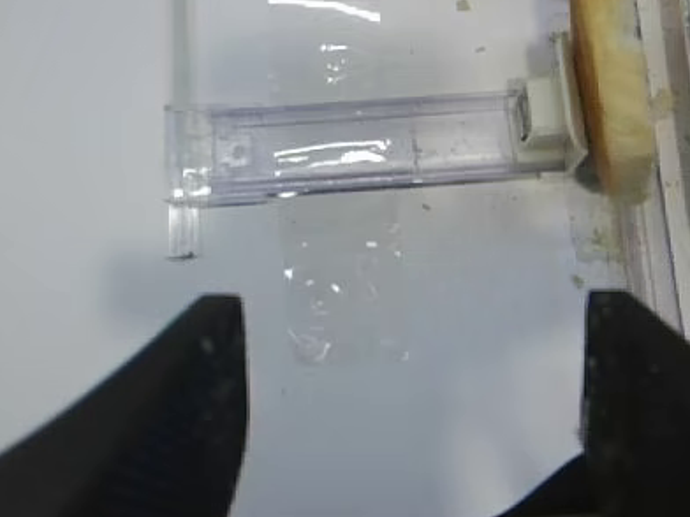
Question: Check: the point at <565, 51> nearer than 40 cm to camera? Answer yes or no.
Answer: yes

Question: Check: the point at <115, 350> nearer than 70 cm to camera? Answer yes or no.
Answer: yes

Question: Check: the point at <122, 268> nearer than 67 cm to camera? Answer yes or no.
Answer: yes

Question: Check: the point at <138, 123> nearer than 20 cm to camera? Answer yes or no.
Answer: no

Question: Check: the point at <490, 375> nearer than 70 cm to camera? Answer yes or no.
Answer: yes

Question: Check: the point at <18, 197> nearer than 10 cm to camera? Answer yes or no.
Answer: no

